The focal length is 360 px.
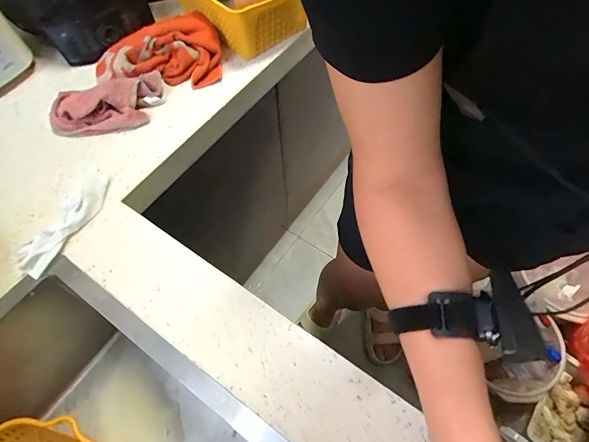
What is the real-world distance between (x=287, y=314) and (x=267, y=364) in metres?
0.85

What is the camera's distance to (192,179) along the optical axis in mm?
686

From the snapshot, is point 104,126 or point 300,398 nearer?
point 300,398

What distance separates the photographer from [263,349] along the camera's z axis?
0.40 m

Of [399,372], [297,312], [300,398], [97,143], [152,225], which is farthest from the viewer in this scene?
[297,312]

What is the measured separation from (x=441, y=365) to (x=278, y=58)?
22.62 inches

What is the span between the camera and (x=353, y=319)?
1.17m

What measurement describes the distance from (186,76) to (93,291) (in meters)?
0.38

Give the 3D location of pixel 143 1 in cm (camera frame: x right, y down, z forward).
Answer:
(-29.5, -42.9, 70.0)

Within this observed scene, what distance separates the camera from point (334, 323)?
1142 mm

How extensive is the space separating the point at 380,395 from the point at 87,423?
45.6 cm

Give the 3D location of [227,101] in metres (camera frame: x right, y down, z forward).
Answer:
(-0.112, -0.199, 0.599)

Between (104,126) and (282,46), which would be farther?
(282,46)

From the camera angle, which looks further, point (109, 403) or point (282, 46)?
point (282, 46)

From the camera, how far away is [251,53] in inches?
26.01

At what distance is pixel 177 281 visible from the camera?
0.44 meters

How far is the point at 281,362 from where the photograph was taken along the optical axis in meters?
0.40

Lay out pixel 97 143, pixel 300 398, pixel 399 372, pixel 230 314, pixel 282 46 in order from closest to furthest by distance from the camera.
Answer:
pixel 300 398, pixel 230 314, pixel 97 143, pixel 282 46, pixel 399 372

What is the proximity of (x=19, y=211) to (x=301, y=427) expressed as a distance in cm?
45.8

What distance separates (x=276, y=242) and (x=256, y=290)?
0.20 metres

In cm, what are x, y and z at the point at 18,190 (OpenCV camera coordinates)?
(-38.2, -4.3, 49.6)

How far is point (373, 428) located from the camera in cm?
35.9

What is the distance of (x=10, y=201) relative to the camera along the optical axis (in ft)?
1.61
